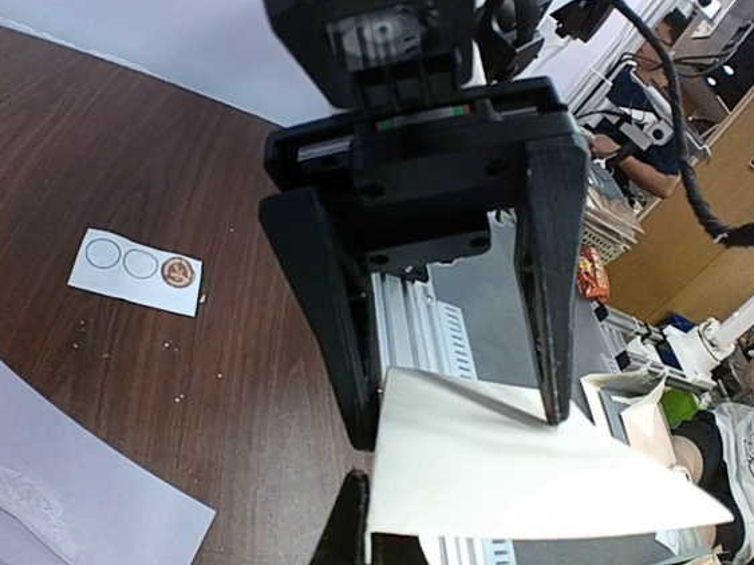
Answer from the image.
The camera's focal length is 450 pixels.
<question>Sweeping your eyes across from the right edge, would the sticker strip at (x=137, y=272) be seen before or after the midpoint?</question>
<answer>after</answer>
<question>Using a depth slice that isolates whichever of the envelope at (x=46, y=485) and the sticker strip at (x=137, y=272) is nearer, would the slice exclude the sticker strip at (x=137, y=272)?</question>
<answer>yes</answer>
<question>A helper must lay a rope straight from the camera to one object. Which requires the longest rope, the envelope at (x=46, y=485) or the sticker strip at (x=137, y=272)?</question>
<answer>the sticker strip</answer>
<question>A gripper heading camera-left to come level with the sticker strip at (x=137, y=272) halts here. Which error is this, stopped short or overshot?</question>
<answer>stopped short</answer>
